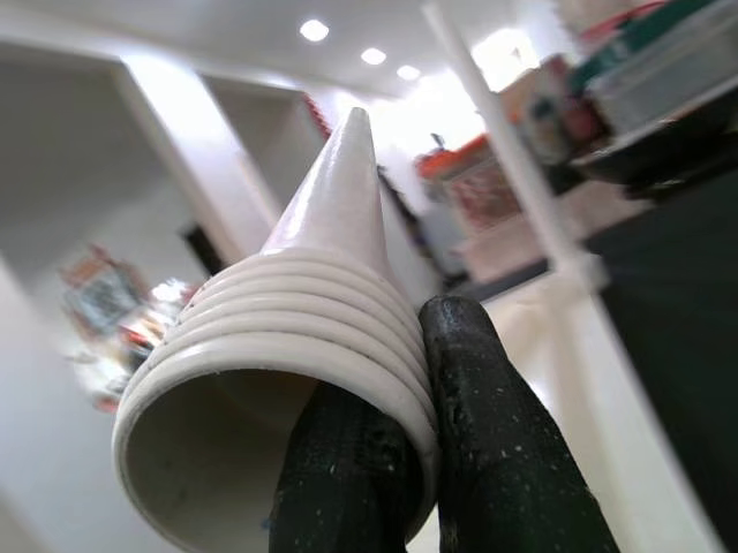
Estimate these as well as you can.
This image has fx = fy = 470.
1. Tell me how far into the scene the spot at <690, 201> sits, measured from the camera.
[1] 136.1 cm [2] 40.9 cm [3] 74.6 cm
[3]
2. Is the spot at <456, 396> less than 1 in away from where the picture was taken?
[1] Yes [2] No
[2]
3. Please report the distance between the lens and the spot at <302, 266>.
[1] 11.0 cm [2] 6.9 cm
[2]
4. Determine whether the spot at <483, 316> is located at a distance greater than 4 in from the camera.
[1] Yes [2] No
[2]
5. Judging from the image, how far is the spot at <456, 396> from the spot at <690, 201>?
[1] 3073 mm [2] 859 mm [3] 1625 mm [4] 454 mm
[2]
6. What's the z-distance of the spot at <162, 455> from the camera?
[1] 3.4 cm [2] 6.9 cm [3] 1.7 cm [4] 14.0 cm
[2]
